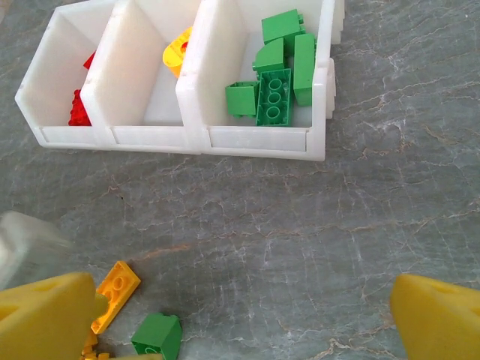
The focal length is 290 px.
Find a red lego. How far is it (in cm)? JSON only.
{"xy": [79, 118], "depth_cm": 38.3}
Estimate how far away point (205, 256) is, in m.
0.28
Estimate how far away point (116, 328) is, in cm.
29.2
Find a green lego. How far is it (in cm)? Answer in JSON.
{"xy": [159, 334], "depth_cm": 25.0}
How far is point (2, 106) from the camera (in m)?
0.50
